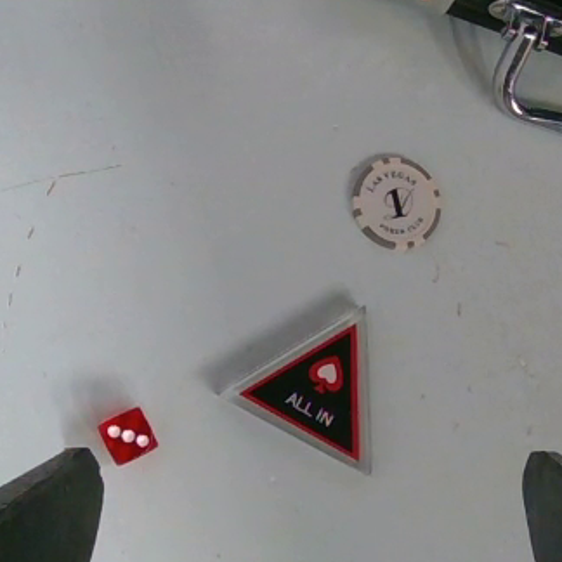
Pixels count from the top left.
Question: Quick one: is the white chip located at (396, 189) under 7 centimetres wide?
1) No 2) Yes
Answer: 2

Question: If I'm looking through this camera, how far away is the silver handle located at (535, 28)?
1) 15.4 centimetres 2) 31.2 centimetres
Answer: 2

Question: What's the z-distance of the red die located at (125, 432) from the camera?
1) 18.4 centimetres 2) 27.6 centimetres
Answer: 2

